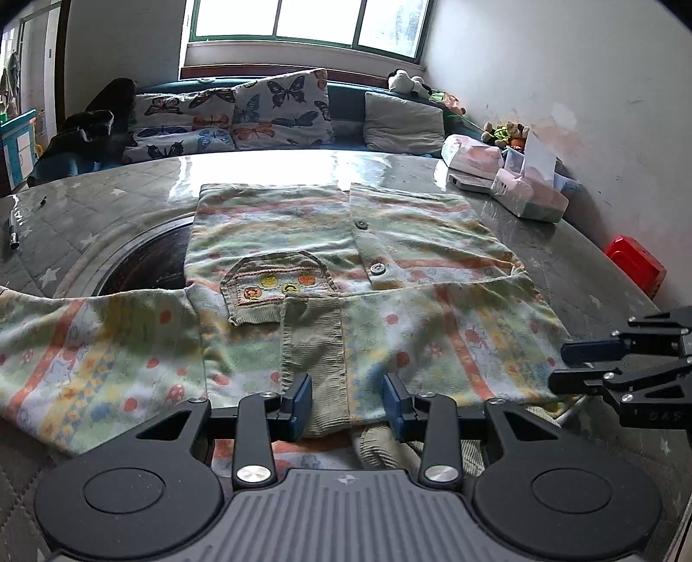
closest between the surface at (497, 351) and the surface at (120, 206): surface at (497, 351)
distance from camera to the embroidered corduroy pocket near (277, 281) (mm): 238
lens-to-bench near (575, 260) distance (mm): 394
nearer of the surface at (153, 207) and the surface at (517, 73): surface at (153, 207)
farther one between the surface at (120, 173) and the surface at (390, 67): surface at (390, 67)
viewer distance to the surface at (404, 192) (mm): 409
